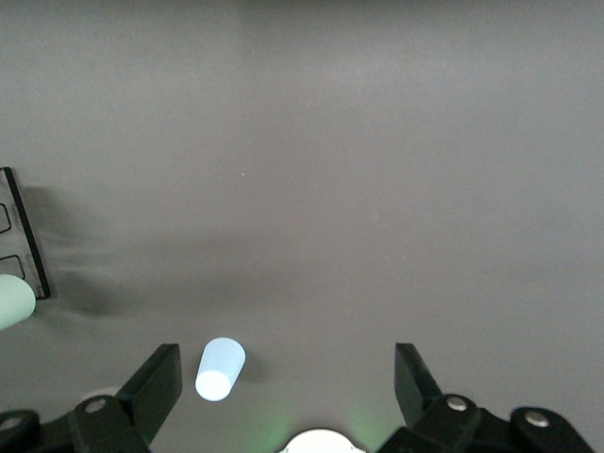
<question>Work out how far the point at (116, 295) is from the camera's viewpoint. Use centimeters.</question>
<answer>63.3 cm.</answer>
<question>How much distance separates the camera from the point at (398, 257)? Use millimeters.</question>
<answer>About 611 mm.</answer>
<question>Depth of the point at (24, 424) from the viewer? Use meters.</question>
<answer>Depth: 0.097 m.</answer>
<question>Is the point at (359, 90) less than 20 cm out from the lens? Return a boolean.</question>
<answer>False</answer>
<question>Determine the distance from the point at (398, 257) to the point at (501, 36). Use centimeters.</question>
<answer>35.9 cm</answer>
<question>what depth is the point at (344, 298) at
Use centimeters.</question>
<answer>It's 63.2 cm away.</answer>
